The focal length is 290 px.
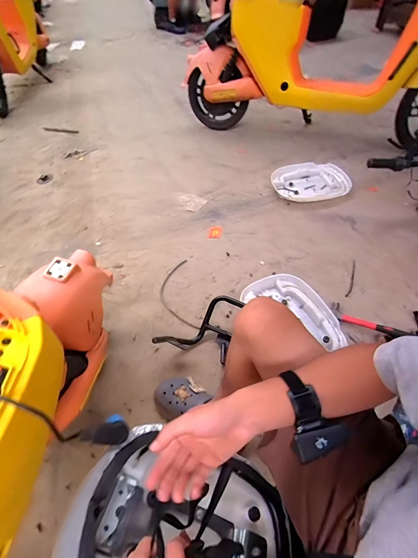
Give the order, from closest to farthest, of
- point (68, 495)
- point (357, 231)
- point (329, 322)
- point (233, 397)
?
point (233, 397), point (68, 495), point (329, 322), point (357, 231)

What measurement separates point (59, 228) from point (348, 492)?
1.366 m

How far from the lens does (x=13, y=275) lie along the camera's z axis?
1.165 meters

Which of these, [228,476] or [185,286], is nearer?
[228,476]

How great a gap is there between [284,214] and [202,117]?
97.9cm

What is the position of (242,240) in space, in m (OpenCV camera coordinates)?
(0.140, -0.162, 1.199)

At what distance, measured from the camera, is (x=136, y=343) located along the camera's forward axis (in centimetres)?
94.6

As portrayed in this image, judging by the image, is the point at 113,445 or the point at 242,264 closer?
the point at 113,445

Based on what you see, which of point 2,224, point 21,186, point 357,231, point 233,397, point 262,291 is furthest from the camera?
point 21,186

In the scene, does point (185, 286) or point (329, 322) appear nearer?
point (329, 322)

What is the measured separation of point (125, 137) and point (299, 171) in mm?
1186

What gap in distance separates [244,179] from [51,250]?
961mm

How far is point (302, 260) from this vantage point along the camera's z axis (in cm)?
113.4

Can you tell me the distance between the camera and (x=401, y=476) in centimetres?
38.9

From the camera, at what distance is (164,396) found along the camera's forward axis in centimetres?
77.6

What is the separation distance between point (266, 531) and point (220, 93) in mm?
1870

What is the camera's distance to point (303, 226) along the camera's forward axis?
1.247 m

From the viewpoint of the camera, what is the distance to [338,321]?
3.017 feet

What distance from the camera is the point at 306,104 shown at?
1.575m

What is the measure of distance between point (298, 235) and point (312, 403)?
3.141ft

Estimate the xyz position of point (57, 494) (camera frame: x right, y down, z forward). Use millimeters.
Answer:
(-377, 533, 713)

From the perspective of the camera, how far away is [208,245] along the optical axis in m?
1.205

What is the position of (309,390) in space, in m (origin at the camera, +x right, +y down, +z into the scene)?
(0.130, 0.145, 0.372)
